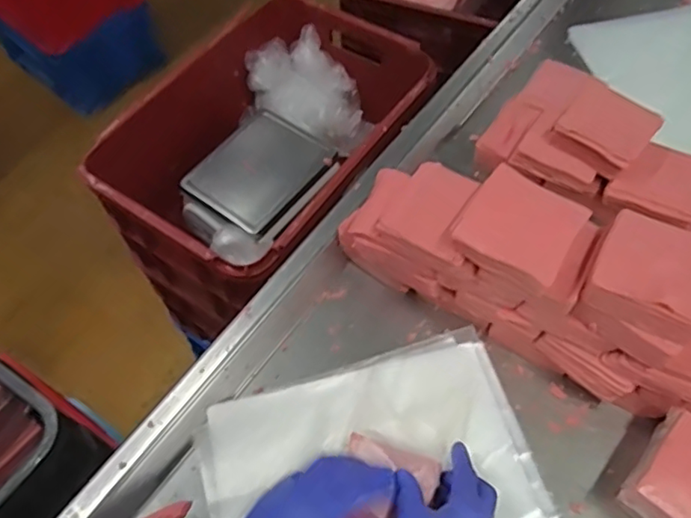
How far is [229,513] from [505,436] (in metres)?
0.268

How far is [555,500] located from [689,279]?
0.748 feet

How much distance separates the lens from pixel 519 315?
56.2 centimetres

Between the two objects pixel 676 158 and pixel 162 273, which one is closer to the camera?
pixel 676 158

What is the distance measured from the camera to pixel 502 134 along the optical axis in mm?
740

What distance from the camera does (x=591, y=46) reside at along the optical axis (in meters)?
0.866

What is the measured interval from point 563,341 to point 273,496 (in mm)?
293

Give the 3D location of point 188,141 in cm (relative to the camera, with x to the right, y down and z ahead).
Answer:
(-30.2, -22.6, 114.4)

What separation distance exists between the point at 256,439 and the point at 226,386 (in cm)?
6.4

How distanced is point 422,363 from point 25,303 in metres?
1.523

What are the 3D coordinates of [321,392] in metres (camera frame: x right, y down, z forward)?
(-0.024, 0.131, 0.580)

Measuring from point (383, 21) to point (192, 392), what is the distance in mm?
854

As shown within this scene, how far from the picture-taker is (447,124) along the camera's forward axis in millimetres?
780

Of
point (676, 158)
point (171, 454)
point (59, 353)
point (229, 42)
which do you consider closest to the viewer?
point (171, 454)

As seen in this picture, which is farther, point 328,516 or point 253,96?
point 253,96

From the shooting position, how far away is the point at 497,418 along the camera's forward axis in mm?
575

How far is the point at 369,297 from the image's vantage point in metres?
0.658

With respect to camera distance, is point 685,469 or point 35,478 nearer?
point 685,469

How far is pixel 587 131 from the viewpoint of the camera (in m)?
0.655

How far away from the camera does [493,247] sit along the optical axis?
1.672 feet

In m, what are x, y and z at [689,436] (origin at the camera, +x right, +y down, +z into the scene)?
(0.286, 0.147, 0.494)

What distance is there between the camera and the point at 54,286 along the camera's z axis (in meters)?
1.763

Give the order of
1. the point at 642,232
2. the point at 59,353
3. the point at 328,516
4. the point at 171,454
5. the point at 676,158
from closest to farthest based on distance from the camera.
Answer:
1. the point at 328,516
2. the point at 642,232
3. the point at 171,454
4. the point at 676,158
5. the point at 59,353
